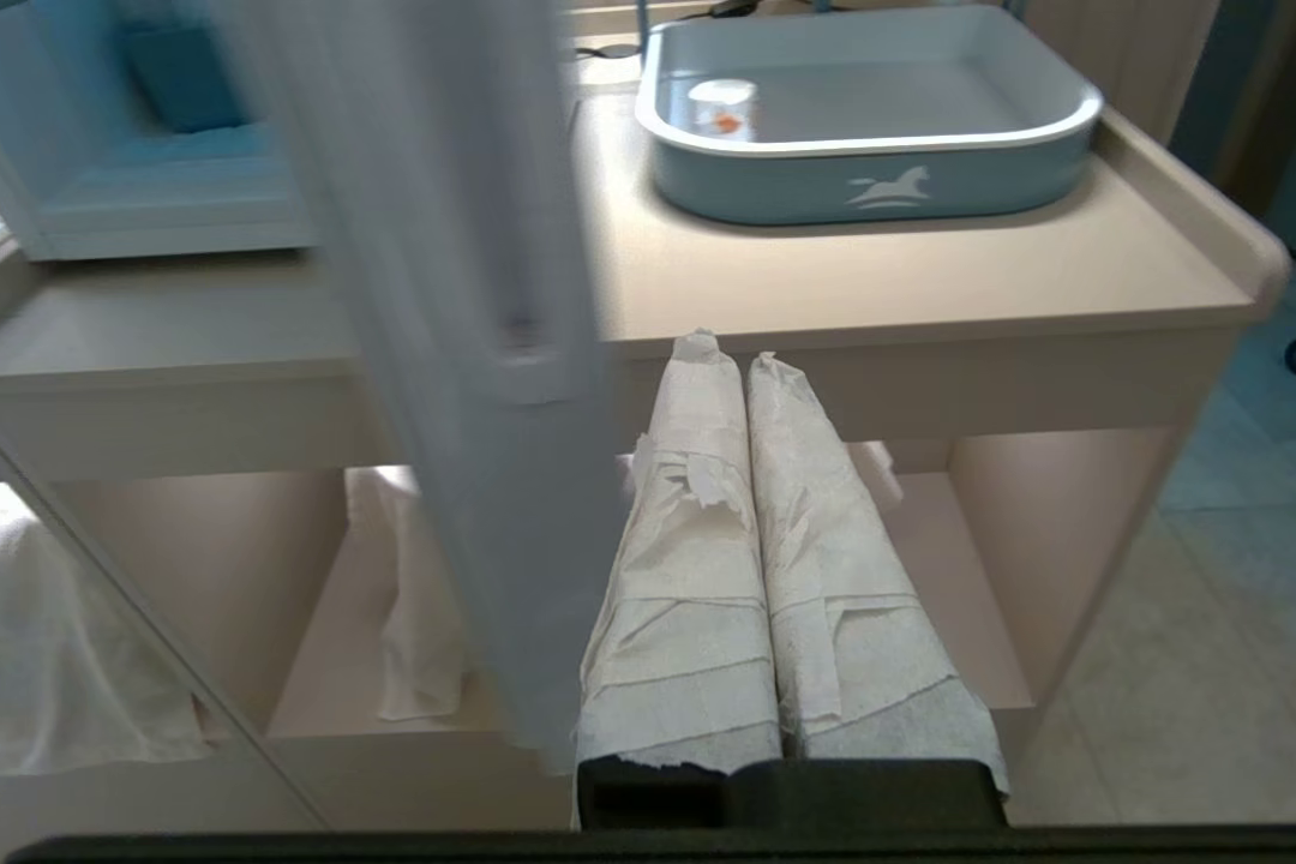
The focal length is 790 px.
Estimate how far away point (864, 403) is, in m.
0.51
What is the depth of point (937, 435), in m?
0.54
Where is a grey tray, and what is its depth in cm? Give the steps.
Pixel: (863, 144)
Edge pixels: (641, 126), (1104, 104)
Span in the image = sqrt((1104 - 641)^2 + (126 - 104)^2) = 464 px
True span ≈ 33.5 cm
Distance from the camera = focal length * true span / span in the image = 790 * 33.5 / 464 = 57.0 cm
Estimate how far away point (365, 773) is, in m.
0.88
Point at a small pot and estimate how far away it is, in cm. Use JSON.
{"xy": [724, 108], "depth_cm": 58.7}
